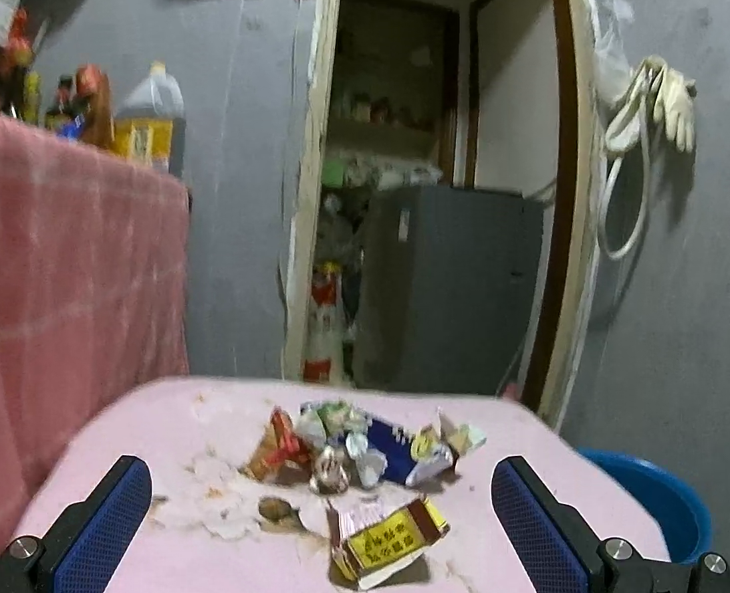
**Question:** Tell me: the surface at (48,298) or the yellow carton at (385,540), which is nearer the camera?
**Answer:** the yellow carton at (385,540)

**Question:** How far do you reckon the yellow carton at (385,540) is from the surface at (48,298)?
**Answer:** 27.9 cm

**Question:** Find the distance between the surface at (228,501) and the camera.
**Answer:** 22.0 cm

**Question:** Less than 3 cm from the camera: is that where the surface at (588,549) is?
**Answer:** no

